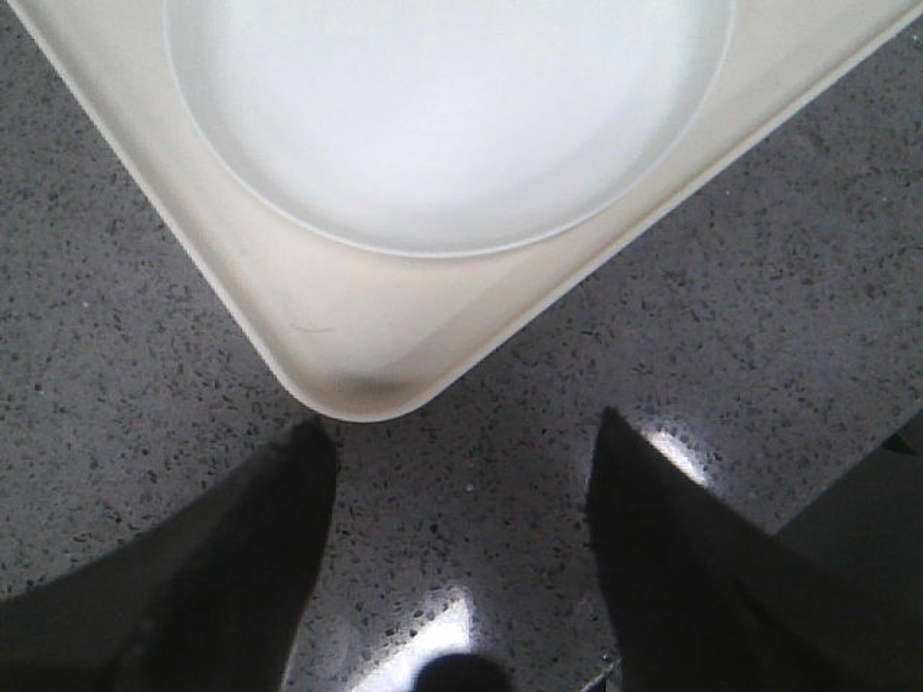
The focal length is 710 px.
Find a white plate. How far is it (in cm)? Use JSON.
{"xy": [427, 129], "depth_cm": 24.2}
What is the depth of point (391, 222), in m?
0.234
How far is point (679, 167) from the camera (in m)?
0.233
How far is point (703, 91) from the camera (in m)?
0.227
